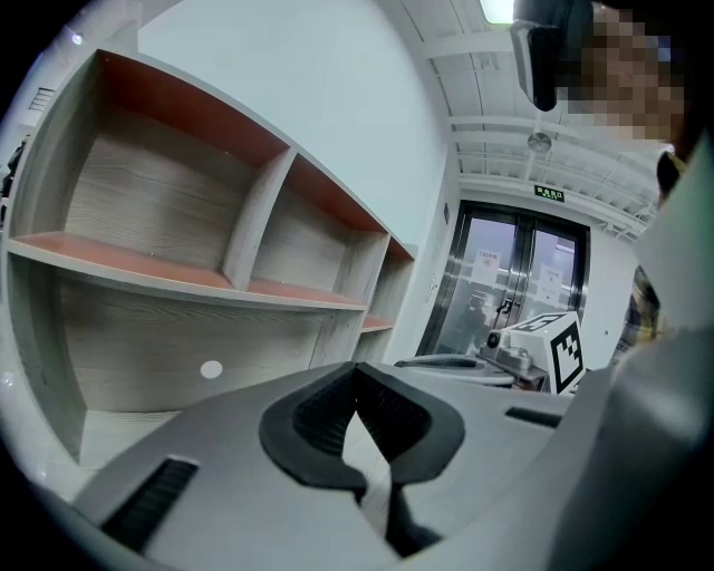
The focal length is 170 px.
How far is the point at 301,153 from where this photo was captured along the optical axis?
0.651 feet

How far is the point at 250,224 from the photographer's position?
0.665ft

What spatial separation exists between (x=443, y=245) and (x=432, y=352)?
4.660 feet

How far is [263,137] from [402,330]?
142.9cm

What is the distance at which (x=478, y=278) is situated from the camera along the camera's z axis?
1.970 m

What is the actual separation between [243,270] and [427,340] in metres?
2.379

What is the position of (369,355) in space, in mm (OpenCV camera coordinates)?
(63, 314, 696)

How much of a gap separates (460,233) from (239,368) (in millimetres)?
2632

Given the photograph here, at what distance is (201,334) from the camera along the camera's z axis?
257mm

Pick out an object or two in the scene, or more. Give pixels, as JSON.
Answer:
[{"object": "glass door", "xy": [508, 279]}]

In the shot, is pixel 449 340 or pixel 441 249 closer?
pixel 441 249

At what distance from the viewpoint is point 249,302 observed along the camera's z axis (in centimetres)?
31.5

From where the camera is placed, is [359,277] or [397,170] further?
[397,170]

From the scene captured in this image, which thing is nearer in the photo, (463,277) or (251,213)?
(251,213)

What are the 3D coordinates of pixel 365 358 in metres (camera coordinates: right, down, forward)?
(0.045, 0.334, 0.706)

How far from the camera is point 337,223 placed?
0.462m

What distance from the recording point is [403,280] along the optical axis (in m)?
0.664

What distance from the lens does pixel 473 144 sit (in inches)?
52.22
